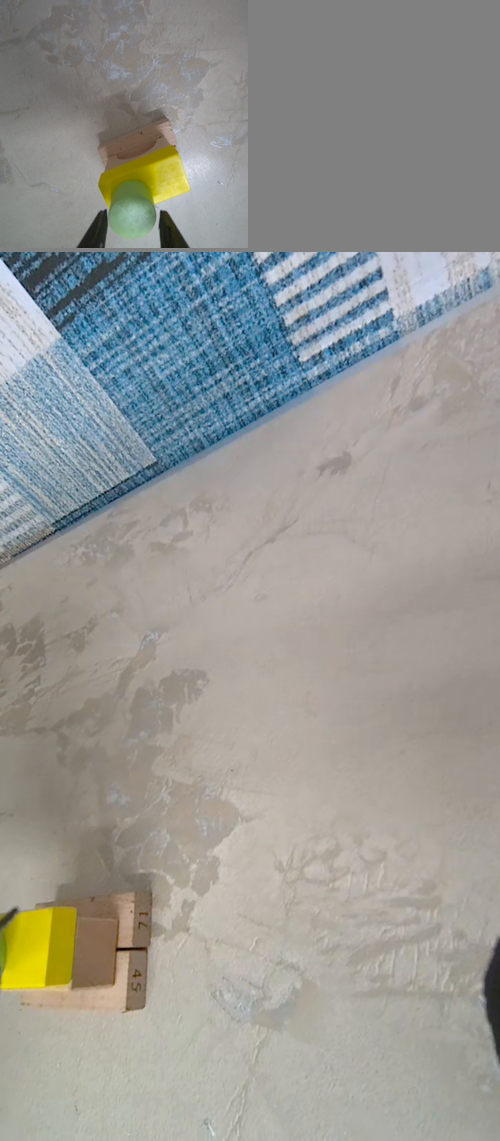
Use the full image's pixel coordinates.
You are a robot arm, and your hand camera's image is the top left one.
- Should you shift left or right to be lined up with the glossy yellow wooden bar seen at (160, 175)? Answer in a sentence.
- Relative to my fingers, the glossy yellow wooden bar seen at (160, 175) is on my right.
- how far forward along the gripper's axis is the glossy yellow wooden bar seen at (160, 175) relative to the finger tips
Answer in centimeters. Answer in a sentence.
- Projected onto the approach axis, the distance from the fingertips to the glossy yellow wooden bar seen at (160, 175) comes to 1.6 centimeters.
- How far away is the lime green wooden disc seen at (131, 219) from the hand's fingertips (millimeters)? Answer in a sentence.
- Right now, the lime green wooden disc seen at (131, 219) is 7 millimeters from the gripper tips.
